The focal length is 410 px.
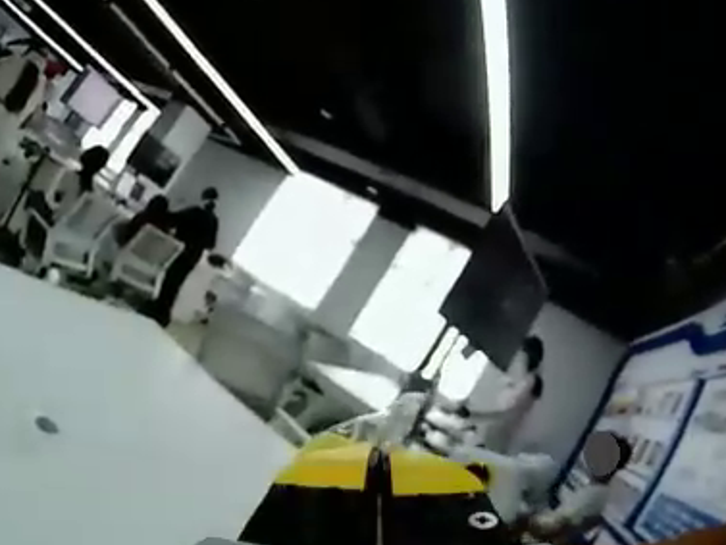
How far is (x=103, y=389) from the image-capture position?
664 millimetres

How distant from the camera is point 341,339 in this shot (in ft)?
15.961

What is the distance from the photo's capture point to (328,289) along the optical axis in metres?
5.309

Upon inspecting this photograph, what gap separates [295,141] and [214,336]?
3.865 metres

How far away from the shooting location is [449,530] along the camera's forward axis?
0.066m

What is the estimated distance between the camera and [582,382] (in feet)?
13.489

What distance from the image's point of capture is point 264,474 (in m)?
0.781

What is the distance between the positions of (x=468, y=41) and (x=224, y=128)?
4.755 m

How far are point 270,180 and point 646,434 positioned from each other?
5606 mm

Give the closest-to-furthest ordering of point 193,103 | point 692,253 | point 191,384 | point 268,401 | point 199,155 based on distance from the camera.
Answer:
point 191,384 < point 268,401 < point 692,253 < point 193,103 < point 199,155

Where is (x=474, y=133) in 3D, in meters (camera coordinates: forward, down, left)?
(3.171, -1.149, -0.923)

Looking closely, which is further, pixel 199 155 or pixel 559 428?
pixel 199 155

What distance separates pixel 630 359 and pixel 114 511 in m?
4.721

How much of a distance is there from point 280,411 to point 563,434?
141.96 inches

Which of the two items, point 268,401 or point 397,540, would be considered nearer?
point 397,540

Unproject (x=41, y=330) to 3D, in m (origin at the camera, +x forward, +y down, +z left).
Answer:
(0.659, 0.128, 0.681)

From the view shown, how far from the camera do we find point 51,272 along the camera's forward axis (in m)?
2.131

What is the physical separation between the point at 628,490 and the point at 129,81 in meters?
8.364

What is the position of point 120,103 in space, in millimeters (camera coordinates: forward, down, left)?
(2772, -1391, 2057)

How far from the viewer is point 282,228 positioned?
572.5cm

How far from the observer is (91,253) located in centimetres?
238.0

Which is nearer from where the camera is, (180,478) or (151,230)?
(180,478)

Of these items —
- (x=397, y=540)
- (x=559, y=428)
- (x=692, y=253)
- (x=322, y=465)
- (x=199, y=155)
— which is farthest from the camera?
(x=199, y=155)
